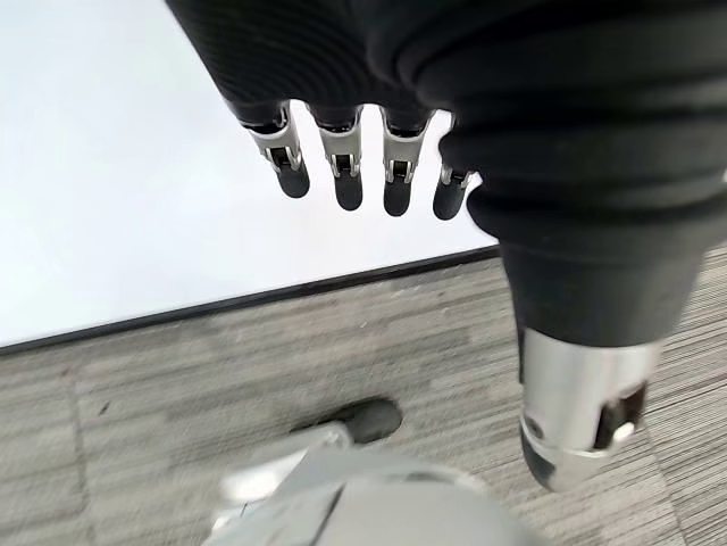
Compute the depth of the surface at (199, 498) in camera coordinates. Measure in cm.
About 50.8 cm.

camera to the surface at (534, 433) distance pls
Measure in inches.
About 2.8 in.

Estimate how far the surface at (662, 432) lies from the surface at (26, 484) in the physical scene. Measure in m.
About 0.993 m.

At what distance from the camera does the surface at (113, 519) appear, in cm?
About 49.6 cm.

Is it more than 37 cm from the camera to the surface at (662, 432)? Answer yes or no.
Yes.

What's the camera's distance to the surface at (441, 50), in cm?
About 6.0 cm.

